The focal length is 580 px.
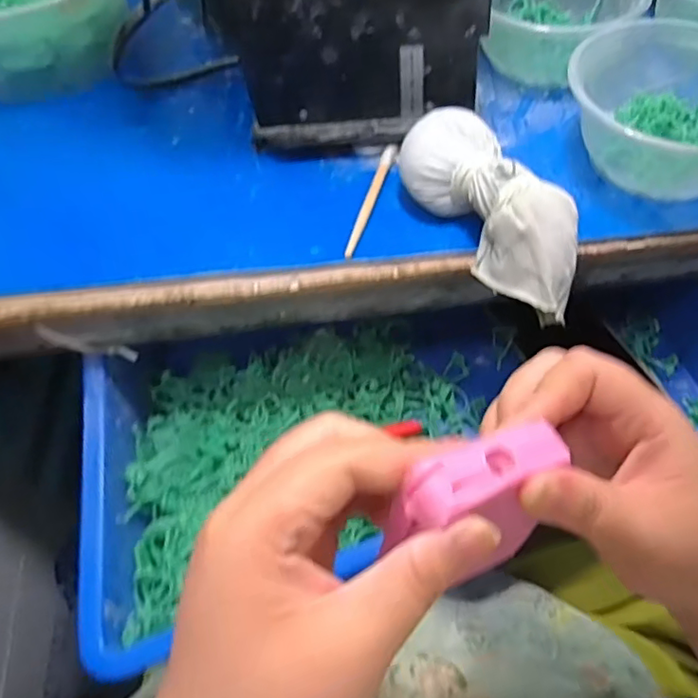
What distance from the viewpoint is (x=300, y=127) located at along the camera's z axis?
0.402 metres

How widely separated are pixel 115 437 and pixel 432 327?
23.6 cm

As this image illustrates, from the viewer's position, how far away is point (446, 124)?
0.344 metres

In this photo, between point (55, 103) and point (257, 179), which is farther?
point (55, 103)

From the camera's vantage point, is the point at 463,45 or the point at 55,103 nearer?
the point at 463,45

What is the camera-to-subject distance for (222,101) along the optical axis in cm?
45.3

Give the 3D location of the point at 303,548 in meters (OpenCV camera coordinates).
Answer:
(-0.012, 0.058, 0.175)

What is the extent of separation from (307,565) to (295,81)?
309 mm

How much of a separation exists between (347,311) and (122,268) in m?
0.134

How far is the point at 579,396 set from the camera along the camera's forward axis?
0.646 feet

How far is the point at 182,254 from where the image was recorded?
370mm

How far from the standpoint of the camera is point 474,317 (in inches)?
18.21

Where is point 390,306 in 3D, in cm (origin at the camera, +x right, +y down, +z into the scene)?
(2.9, -2.8, 38.2)

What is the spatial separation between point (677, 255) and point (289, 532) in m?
0.314

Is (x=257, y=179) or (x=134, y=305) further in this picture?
(x=257, y=179)

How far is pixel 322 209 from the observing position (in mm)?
374

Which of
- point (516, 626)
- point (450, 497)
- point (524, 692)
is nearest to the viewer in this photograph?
point (450, 497)

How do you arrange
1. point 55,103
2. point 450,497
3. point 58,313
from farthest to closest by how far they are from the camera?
point 55,103
point 58,313
point 450,497

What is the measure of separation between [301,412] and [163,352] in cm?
11.6

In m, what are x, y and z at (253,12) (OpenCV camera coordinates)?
(-0.051, -0.190, 0.335)

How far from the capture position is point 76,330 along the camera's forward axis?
0.381 metres

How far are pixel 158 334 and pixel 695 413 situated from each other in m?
0.369

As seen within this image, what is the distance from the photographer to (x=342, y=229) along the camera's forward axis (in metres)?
0.362
